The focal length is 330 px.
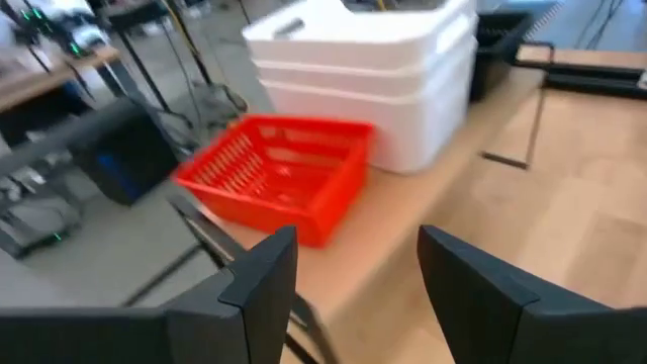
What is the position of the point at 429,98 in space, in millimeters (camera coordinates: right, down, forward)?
(82, -69, 261)

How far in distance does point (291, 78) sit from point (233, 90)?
11.326ft

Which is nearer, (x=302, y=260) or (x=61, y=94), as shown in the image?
(x=302, y=260)

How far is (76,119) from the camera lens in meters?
2.281

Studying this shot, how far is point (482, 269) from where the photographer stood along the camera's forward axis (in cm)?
7.2

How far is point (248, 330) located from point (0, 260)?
3089mm

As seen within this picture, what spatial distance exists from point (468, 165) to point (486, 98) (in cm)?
11.6

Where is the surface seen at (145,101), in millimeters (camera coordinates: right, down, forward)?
(-1362, -627, 2442)

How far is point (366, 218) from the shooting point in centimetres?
28.2

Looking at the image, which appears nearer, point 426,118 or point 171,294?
point 426,118

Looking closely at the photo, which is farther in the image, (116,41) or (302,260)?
(116,41)

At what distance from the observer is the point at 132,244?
2.002 metres

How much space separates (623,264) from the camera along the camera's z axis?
35.0 cm

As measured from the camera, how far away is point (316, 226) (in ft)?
0.801

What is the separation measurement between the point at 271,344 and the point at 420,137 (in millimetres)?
238

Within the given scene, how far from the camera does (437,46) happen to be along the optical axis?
245 mm

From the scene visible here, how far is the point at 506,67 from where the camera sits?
1.246 ft

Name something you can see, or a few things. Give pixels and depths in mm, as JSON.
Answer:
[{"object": "shelf", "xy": [404, 213], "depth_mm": 276}]
